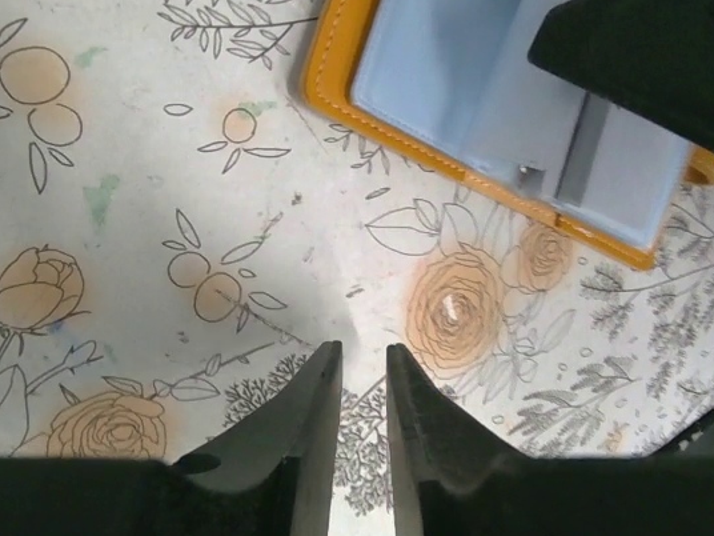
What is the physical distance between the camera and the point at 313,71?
0.138 m

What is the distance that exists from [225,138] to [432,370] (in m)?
0.095

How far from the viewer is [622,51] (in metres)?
0.120

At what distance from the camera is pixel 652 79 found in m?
0.120

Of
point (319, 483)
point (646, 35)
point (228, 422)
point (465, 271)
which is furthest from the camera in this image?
point (465, 271)

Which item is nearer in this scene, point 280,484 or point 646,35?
point 280,484

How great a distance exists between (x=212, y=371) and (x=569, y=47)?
0.372 ft

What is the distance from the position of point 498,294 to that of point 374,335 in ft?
0.160

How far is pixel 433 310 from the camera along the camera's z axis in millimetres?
178

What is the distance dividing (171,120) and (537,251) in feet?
0.413

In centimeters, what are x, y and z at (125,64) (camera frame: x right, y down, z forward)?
(-5.0, -4.4, 12.5)

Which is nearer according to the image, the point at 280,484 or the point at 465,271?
the point at 280,484

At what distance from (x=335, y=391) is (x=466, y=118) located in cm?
8.7

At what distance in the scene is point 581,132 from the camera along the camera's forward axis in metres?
0.180

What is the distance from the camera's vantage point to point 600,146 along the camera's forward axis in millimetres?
185

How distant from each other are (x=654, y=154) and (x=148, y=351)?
17.7cm

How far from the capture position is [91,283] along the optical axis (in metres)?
0.129

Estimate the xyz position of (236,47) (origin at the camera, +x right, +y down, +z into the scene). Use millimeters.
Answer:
(-28, -52, 136)

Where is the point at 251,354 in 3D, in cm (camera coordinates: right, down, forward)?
(-2.8, 2.3, 15.1)

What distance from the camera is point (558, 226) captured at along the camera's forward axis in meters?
0.193

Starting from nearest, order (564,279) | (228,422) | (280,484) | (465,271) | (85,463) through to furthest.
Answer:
1. (85,463)
2. (280,484)
3. (228,422)
4. (465,271)
5. (564,279)

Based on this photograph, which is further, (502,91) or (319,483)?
(502,91)

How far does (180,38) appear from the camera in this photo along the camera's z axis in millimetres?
130
